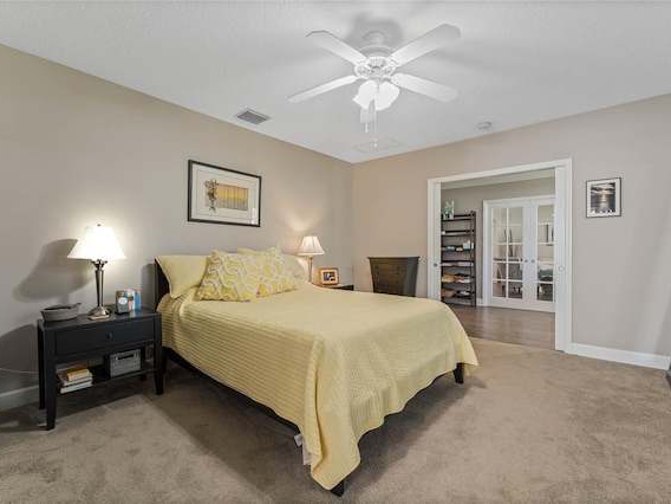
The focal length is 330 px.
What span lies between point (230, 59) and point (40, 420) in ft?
8.72

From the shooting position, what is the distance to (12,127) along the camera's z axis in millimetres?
2343

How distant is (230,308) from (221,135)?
2.05m

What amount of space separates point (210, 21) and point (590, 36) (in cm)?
235

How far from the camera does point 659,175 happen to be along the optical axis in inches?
108

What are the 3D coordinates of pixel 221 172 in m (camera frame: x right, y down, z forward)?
(-1.18, -0.83, 3.48)

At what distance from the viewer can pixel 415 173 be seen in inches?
176

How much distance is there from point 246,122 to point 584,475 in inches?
150

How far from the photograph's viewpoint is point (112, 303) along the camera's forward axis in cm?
280

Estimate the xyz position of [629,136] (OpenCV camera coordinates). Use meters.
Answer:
(2.72, -1.07, 2.90)

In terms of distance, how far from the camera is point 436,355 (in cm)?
215

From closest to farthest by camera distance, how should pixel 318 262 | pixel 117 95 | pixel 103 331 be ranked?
pixel 103 331
pixel 117 95
pixel 318 262

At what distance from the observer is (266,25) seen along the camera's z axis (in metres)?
2.02

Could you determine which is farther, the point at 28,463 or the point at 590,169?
the point at 590,169

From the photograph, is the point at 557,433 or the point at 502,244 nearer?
the point at 557,433

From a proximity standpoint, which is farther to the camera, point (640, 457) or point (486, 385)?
point (486, 385)

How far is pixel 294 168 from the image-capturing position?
4249mm

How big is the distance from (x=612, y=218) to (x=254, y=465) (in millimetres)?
3589

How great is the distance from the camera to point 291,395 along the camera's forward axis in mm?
1587

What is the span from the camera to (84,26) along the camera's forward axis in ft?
6.89

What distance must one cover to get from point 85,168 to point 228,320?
5.76 ft

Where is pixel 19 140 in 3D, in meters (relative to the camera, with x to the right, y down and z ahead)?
(-2.17, -0.77, 2.37)

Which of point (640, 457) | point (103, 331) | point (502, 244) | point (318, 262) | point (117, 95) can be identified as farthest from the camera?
point (502, 244)
